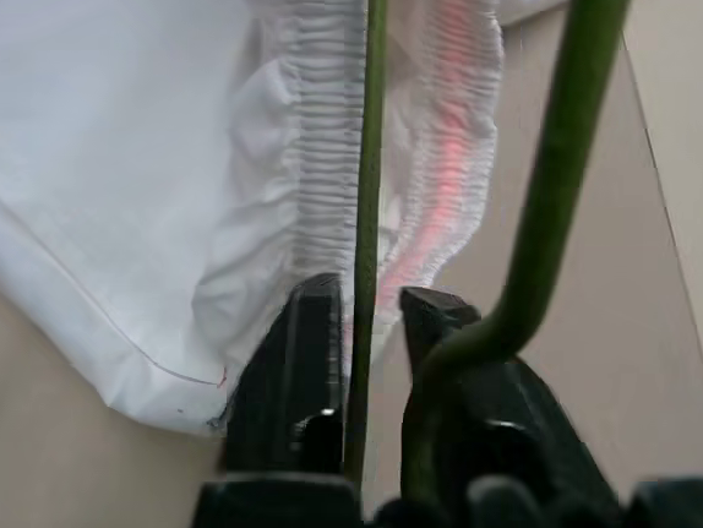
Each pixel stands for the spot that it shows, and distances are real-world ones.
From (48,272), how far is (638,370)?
0.296m

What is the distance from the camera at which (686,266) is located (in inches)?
11.83

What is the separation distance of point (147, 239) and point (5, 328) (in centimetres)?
5.9

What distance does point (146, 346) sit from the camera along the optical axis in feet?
0.506

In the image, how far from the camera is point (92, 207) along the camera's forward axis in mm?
173

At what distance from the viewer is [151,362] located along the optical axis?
0.504 feet

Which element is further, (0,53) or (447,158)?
(0,53)

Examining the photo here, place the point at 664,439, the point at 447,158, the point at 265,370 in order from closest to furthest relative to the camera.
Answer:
the point at 265,370 → the point at 447,158 → the point at 664,439

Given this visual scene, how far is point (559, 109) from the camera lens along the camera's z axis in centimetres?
5.4

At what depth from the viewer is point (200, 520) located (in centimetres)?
4.8

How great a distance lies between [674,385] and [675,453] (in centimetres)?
3.9

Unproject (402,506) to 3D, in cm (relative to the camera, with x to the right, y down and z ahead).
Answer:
(0.6, 2.8, 5.5)

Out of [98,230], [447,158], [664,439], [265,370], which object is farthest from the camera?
[664,439]

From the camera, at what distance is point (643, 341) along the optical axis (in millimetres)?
279

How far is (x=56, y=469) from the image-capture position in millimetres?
161

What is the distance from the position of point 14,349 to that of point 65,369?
0.059ft

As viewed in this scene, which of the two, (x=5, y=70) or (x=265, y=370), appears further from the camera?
(x=5, y=70)

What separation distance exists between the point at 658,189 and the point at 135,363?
308mm

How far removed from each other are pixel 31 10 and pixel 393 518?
21.6 centimetres

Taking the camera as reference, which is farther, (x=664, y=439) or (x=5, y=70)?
(x=664, y=439)

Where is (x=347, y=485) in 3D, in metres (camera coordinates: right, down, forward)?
(0.000, 0.024, 0.053)

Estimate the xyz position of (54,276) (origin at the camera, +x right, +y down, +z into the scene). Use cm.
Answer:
(-10.4, 0.4, 16.4)

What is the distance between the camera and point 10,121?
0.556 feet
